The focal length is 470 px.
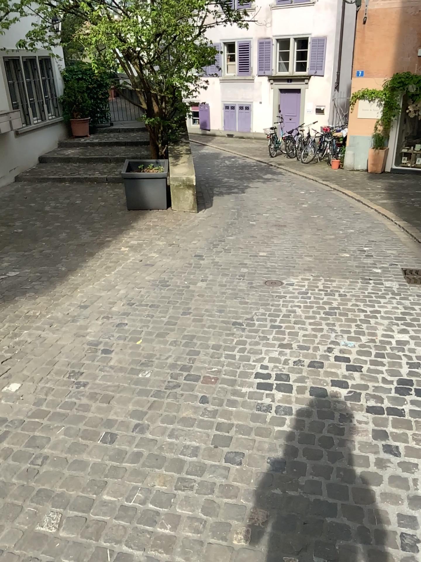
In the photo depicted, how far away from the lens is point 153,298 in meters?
4.02

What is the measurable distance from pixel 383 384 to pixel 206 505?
132 cm

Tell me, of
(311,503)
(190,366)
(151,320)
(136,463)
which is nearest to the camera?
(311,503)

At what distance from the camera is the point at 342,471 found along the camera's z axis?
2.07 metres

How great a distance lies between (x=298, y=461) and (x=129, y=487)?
767 mm

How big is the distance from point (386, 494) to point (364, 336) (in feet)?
4.75

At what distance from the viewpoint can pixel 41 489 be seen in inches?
79.7

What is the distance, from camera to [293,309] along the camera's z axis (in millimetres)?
3738

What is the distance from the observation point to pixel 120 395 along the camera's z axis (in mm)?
2674

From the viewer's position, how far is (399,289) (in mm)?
4074

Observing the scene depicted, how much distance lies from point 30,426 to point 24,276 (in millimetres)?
2467

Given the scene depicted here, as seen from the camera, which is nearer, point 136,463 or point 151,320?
point 136,463

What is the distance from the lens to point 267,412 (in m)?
2.49

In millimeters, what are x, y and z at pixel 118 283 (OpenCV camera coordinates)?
(-857, 78, 4379)

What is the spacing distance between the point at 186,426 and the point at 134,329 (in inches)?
47.9

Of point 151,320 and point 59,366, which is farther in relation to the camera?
point 151,320

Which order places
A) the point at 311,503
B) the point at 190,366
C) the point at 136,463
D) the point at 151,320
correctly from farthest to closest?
the point at 151,320 → the point at 190,366 → the point at 136,463 → the point at 311,503

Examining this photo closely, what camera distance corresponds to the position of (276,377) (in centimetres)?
280

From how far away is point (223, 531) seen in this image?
179 cm

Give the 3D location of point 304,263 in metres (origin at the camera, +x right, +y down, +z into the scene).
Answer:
(0.99, -0.12, 4.85)

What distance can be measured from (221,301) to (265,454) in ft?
6.15

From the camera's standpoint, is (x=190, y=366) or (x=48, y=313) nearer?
(x=190, y=366)

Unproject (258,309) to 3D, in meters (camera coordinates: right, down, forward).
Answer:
(0.40, 0.28, 3.76)
